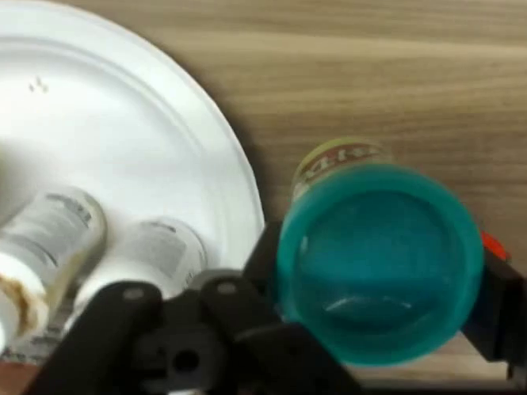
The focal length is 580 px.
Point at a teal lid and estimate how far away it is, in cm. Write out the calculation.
Pixel: (380, 254)
Opposite edges: (278, 248), (480, 281)
Size in pixels = √((480 − 278)² + (281 − 248)²) = 205 px
Actual size ≈ 5.1 cm
Depth = focal length × actual size ÷ size in pixels = 580 × 5.1 ÷ 205 = 14.4 cm
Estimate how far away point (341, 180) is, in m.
0.15
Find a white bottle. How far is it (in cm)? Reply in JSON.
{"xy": [10, 278], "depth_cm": 22.0}
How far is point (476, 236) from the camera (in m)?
0.15
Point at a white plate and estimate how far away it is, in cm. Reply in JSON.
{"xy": [98, 117], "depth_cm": 27.8}
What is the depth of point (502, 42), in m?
0.26
